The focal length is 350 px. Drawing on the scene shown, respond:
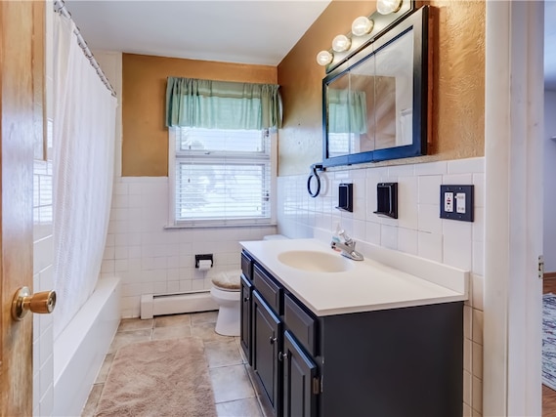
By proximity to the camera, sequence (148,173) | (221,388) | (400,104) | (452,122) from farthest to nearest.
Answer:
(148,173), (221,388), (400,104), (452,122)

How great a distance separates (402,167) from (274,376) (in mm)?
1080

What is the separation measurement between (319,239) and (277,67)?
1.91m

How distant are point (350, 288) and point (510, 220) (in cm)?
55

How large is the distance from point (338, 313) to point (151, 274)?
2.53m

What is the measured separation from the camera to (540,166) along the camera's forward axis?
3.49ft

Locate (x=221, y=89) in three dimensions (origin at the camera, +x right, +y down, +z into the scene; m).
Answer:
(-0.51, -1.08, 3.20)

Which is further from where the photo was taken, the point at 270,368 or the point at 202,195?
the point at 202,195

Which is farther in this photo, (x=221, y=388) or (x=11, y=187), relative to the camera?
(x=221, y=388)

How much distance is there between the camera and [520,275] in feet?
3.43

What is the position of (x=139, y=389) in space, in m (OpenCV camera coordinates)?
(-0.79, 1.03, 2.02)

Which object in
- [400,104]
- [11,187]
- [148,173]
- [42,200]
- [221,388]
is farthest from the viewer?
[148,173]

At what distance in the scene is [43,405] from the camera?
104 centimetres

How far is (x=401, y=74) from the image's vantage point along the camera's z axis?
59.3 inches

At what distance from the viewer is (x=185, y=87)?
3108 millimetres

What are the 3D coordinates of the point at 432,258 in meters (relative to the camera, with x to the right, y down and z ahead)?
(0.60, 0.19, 1.36)

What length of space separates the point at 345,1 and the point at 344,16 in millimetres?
78

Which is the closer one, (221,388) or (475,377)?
(475,377)

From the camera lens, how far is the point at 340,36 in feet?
6.46

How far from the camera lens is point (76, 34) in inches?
73.4

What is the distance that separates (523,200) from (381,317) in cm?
55

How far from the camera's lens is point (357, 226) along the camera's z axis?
192cm

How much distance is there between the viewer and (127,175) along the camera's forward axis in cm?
312
